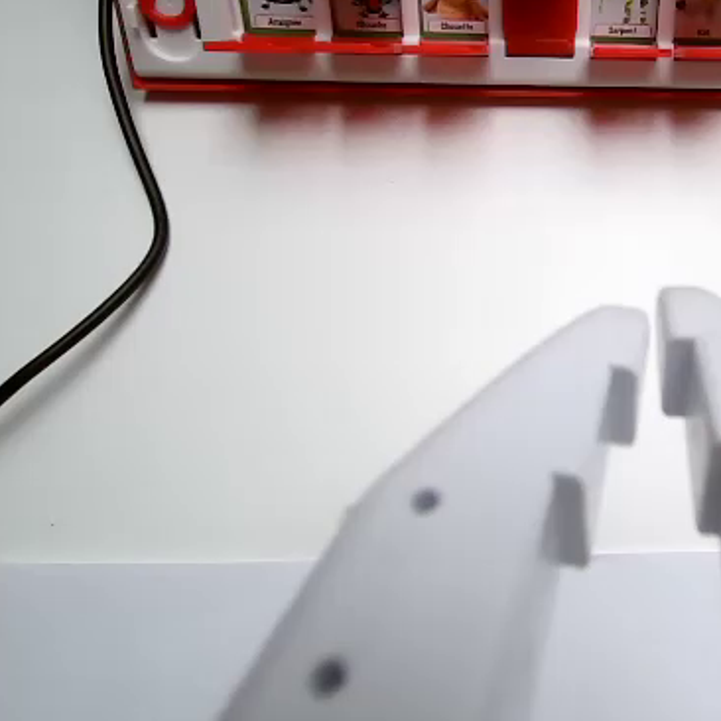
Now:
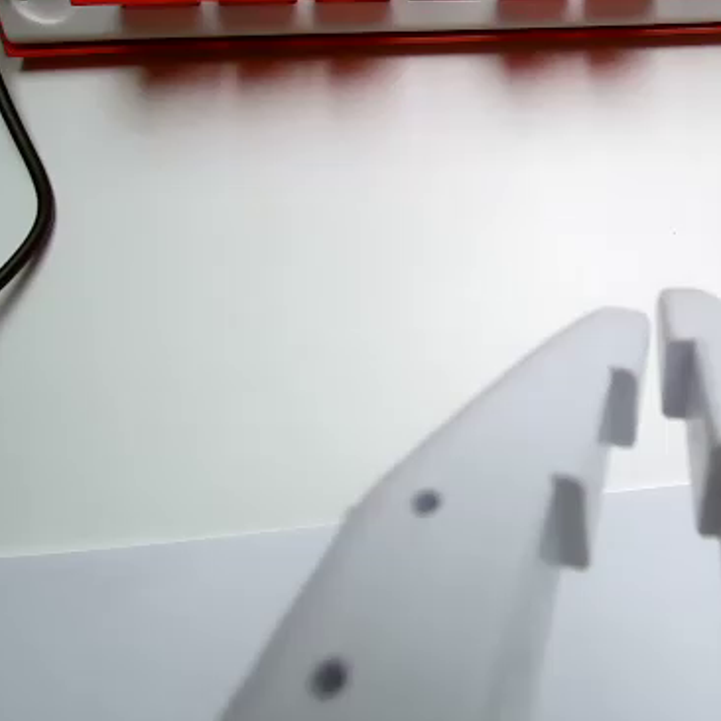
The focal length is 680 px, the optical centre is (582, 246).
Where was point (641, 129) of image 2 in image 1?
[718, 189]
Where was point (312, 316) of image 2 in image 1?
[397, 352]
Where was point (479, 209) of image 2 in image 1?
[559, 259]
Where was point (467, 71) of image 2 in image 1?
[557, 125]
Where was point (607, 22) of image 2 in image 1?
[693, 85]
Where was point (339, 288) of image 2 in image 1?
[424, 327]
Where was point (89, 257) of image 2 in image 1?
[198, 281]
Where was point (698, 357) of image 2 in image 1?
on the gripper
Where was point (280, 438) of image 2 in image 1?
[362, 468]
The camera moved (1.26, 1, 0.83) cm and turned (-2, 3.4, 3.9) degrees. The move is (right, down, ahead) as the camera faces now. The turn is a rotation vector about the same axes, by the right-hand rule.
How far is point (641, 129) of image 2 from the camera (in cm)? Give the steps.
In image 1: (718, 189)
Lens distortion: small
Without the rotation = (718, 189) rotated by (2, -3.4, -3.9) degrees = (672, 158)
Shift in x = 672 − 641 = 31 px
Pixels from centre = 672 − 582 = 90 px
Depth = (focal length × move right − pixels from centre × move ahead) ÷ shift = (680 × 1.26 − 90 × 0.83) ÷ 31 = (856.8 − 74.7) ÷ 31 = 782.1 ÷ 31 = 25.2 cm
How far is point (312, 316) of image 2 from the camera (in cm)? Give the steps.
In image 1: (397, 352)
Lens distortion: small
Without the rotation = (397, 352) rotated by (2, -3.4, -3.9) degrees = (361, 343)
Shift in x = 361 − 312 = 49 px
Pixels from centre = 361 − 582 = -221 px
Depth = (focal length × move right − pixels from centre × move ahead) ÷ shift = (680 × 1.26 − (-221) × 0.83) ÷ 49 = (856.8 − (-183.43)) ÷ 49 = 1040.23 ÷ 49 = 21.2 cm
